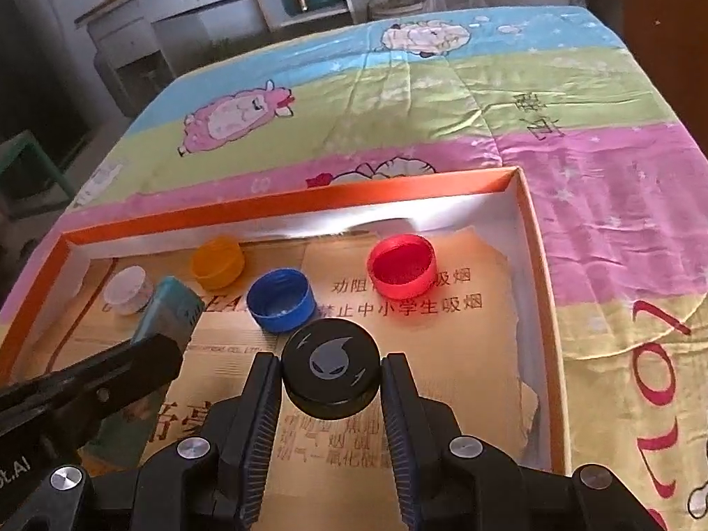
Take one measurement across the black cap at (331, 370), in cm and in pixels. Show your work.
Real span ≈ 3.0 cm
Endpoints: (324, 319), (339, 418)
Apparent span = sqrt((339 - 324)^2 + (418 - 319)^2) = 100 px
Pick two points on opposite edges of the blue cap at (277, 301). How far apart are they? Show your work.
Real span ≈ 3.0 cm
Endpoints: (252, 316), (309, 285)
Apparent span = sqrt((309 - 252)^2 + (316 - 285)^2) = 65 px
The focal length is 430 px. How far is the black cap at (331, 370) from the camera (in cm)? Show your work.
Depth = focal length * real span / apparent span = 430 * 3.0 / 100 = 12.9 cm
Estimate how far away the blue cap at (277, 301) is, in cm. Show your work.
Depth = focal length * real span / apparent span = 430 * 3.0 / 65 = 19.8 cm
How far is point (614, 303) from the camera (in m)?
0.156
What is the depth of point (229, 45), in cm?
179.1
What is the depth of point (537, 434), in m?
0.127
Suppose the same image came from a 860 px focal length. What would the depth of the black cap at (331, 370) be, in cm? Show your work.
Depth = focal length * real span / apparent span = 860 * 3.0 / 100 = 25.8 cm
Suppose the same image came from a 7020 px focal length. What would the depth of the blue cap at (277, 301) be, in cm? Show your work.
Depth = focal length * real span / apparent span = 7020 * 3.0 / 65 = 324.0 cm
